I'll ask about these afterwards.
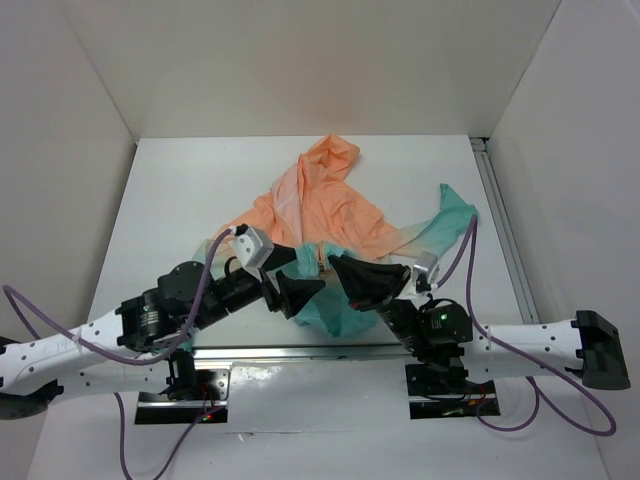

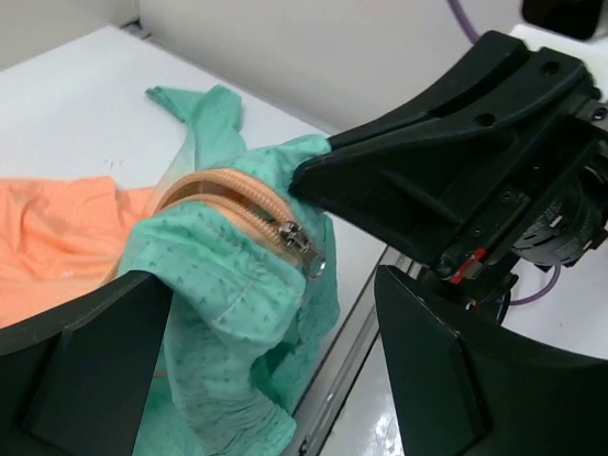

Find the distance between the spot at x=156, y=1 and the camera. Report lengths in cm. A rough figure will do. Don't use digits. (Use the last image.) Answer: eighty-six centimetres
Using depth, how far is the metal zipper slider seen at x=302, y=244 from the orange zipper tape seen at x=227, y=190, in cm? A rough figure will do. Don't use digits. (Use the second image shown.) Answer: three centimetres
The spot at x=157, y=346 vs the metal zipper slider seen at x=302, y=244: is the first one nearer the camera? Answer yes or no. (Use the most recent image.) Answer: yes
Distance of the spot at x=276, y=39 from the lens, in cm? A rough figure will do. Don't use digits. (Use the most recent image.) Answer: seventy-seven centimetres
